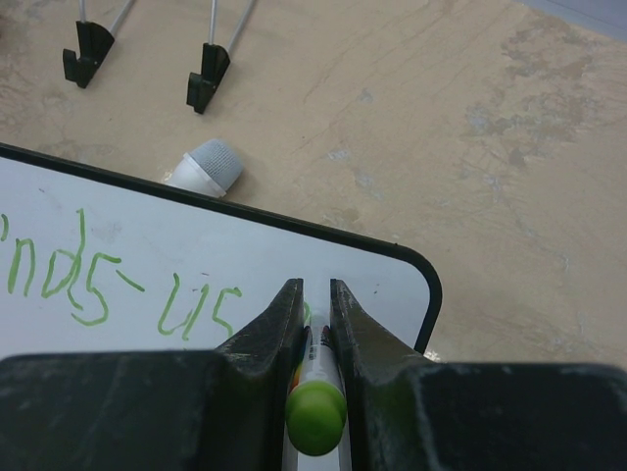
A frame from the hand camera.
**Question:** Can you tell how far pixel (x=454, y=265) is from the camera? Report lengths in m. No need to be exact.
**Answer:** About 0.33 meters.

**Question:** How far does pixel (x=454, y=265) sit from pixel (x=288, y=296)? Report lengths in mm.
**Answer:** About 237 millimeters.

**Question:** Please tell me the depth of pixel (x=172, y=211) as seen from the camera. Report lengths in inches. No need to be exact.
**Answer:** About 8 inches.

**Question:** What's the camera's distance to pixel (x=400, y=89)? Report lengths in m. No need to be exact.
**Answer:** About 0.38 meters.

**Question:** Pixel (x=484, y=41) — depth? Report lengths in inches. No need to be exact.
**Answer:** About 15 inches.

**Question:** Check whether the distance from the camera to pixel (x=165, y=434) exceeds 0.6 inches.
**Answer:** Yep.

